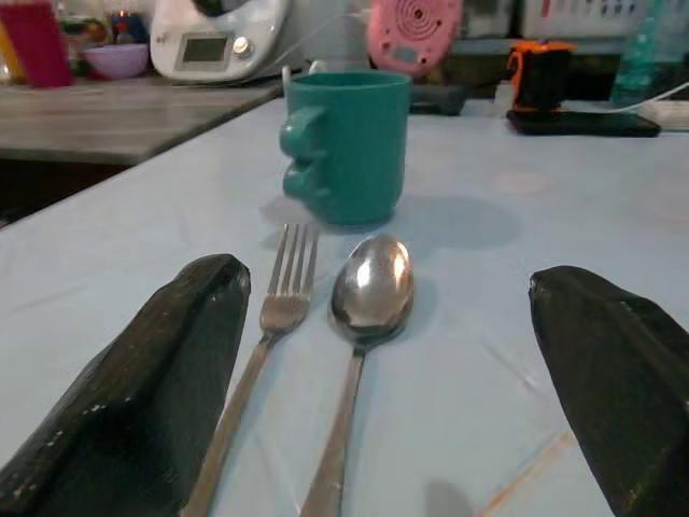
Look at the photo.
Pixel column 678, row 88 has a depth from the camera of 53.6cm.
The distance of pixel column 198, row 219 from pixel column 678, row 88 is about 59.1cm.
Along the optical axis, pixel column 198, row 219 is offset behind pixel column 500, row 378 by 14.6cm.
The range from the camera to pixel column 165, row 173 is 41.8cm.
